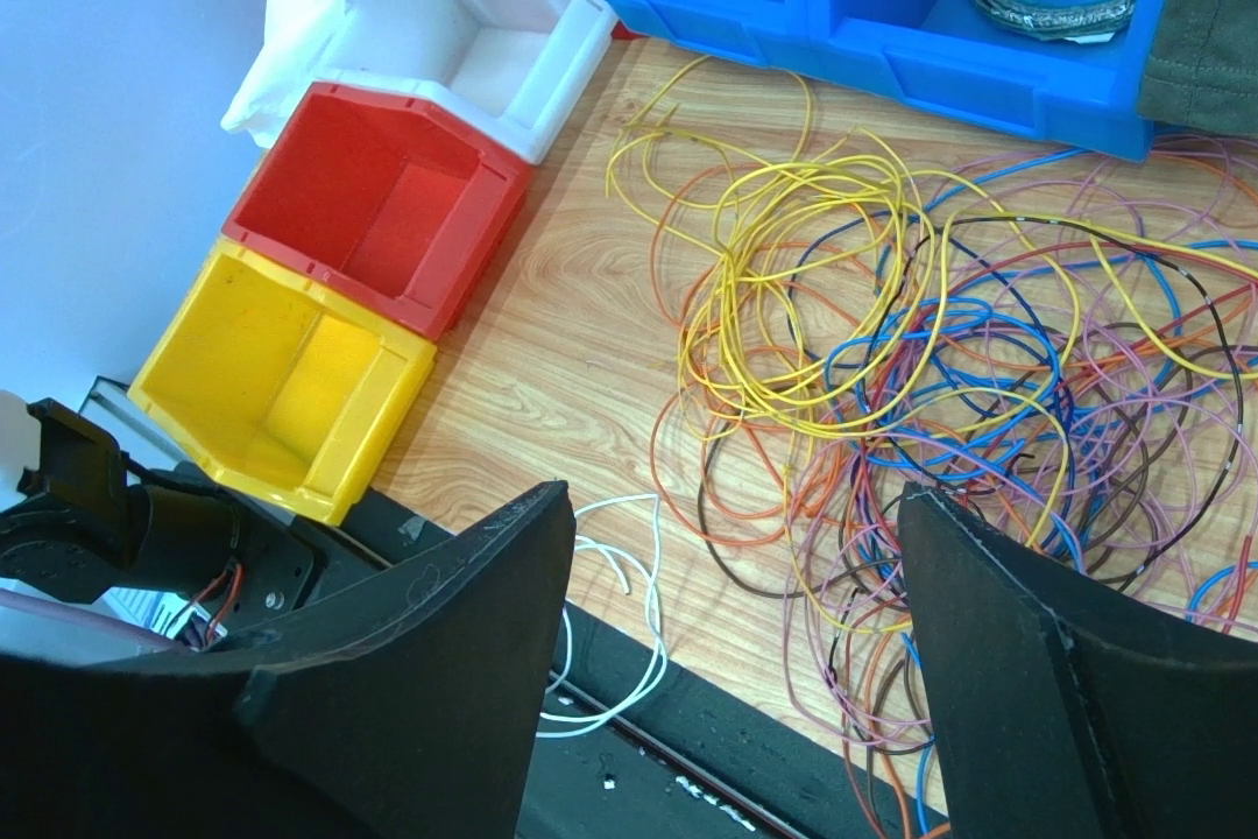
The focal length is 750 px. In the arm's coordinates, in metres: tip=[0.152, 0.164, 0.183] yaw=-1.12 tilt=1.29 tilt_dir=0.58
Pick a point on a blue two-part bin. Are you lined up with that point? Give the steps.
Blue two-part bin: at (917, 50)
Going straight down, the gripper lands at: (926, 606)
Gap right in the image ≈ 0.031 m
Gap up in the image ≈ 0.220 m
Image right, in the arm's axes = (cos(yaw), sin(yaw)) = (cos(-1.12), sin(-1.12)) = (0.436, -0.900)
Image up, in the arm's axes = (-sin(yaw), cos(yaw)) = (0.900, 0.436)
Move = gap right × image right + gap up × image up = 0.031 × (0.436, -0.900) + 0.220 × (0.900, 0.436) = (0.212, 0.068) m
Goal = tip + move = (0.152, 0.164) + (0.212, 0.068) = (0.364, 0.232) m
Length of the move = √(0.212² + 0.068²) = 0.223 m
Lined up (within 0.02 m)? 0.223 ≥ 0.02, so no
